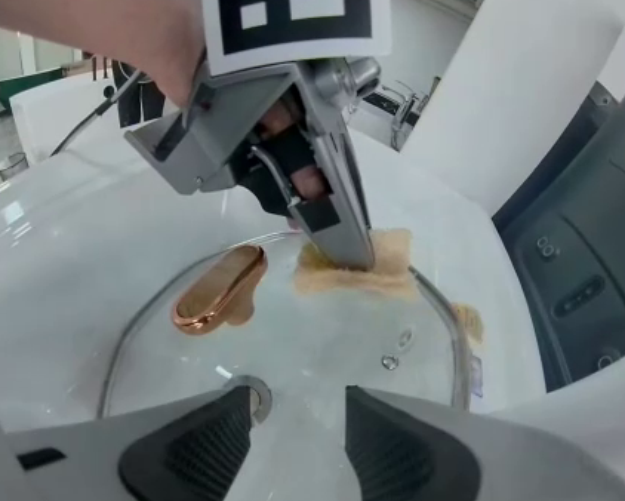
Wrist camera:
How far apart, point to point, are the surface at (x=331, y=254) and the lid @ (x=307, y=353)? Answer: 13.7 centimeters.
Need depth of the lid @ (x=307, y=353) from the camera. Answer: 22.3 centimeters.
For this image, determine the depth of the copper-coloured knob @ (x=216, y=288). Answer: 12.3 centimeters.
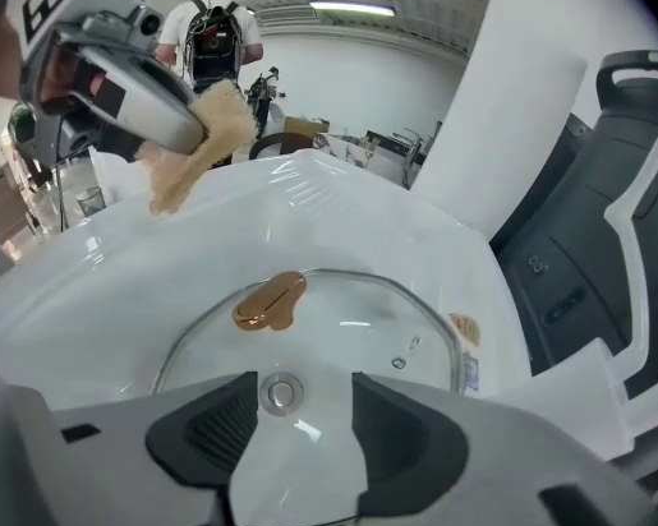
How far apart, point to point, are the surface at (x=355, y=128) and the surface at (x=187, y=272)? Answer: 424.1 centimeters.
Need depth of the surface at (x=187, y=272) from the camera. Answer: 25.2 centimeters.
For this image, determine the depth of the surface at (x=249, y=304). Answer: 14.0 centimeters.
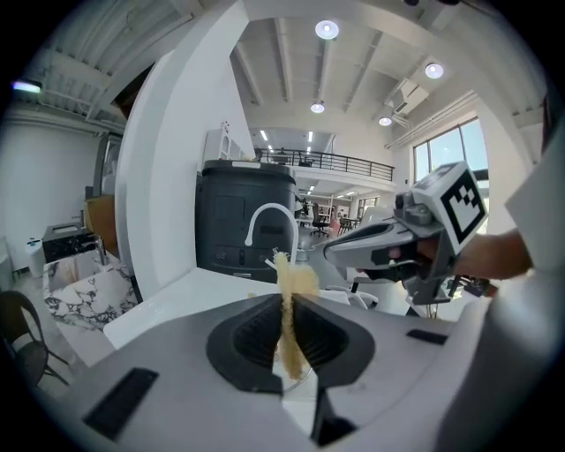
How far apart, point to point, are the surface at (x=263, y=323) and the sponge @ (x=291, y=283)? Answer: 3.7 centimeters.
Need depth of the sponge @ (x=291, y=283) from the camera. Answer: 10.1 centimeters.
For this image, determine the depth of the surface at (x=314, y=163). Answer: 566.8 centimeters.
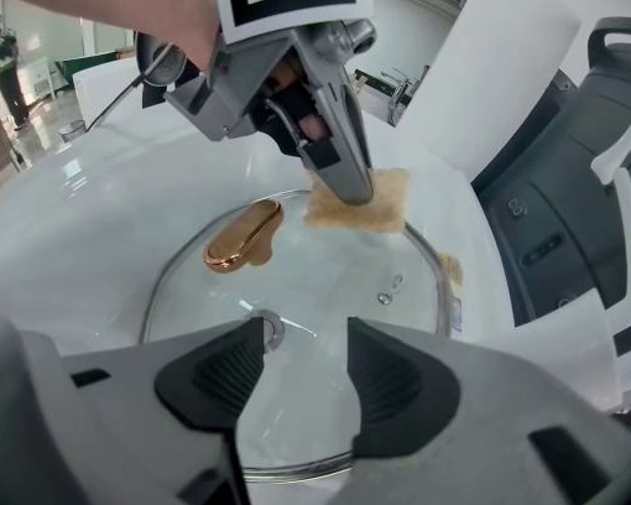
How far apart, point to point, are the lid @ (x=312, y=276) and the surface at (x=285, y=266)? Answer: 4.0 centimeters.
Need depth of the surface at (x=389, y=386) from the camera. Answer: 7.2 centimeters.
For this image, determine the depth of the lid @ (x=312, y=276). Answer: 25.0 centimeters.
